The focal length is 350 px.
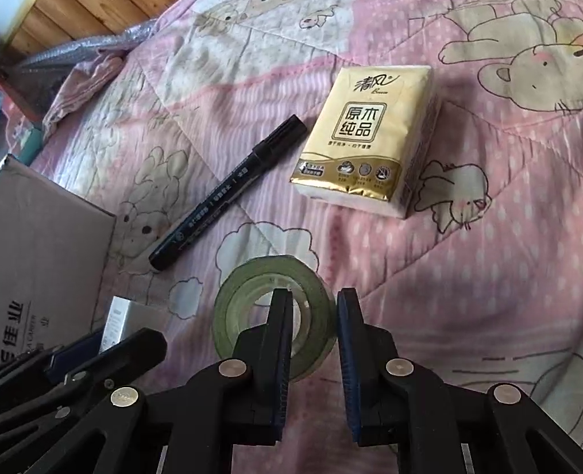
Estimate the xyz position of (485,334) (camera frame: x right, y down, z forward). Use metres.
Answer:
(0.073, 0.039, 0.117)

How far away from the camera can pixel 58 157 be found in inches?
19.26

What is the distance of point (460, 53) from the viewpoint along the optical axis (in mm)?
165

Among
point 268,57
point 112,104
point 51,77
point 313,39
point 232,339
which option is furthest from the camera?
point 51,77

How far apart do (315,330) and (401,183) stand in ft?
0.227

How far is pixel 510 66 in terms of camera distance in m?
0.145

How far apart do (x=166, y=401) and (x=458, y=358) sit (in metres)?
0.104

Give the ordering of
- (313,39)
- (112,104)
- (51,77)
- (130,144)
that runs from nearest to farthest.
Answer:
(313,39)
(130,144)
(112,104)
(51,77)

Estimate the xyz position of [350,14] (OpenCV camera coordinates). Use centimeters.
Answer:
(4.3, -16.8, 22.8)

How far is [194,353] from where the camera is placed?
0.191 m

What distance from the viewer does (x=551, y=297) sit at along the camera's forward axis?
10.7cm

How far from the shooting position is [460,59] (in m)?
0.164

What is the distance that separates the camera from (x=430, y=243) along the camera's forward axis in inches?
5.63

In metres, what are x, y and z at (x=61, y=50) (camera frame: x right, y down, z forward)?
(-0.463, -0.354, 0.519)

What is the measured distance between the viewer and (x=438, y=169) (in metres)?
0.151

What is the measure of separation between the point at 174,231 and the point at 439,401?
0.630 feet

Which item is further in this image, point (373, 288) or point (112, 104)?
point (112, 104)

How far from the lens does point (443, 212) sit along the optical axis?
5.68 inches

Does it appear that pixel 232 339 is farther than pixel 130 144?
No

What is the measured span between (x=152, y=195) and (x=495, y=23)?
0.921 feet

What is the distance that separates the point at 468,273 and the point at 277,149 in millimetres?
126

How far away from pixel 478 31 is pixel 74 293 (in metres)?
0.347

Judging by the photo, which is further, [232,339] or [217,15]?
[217,15]
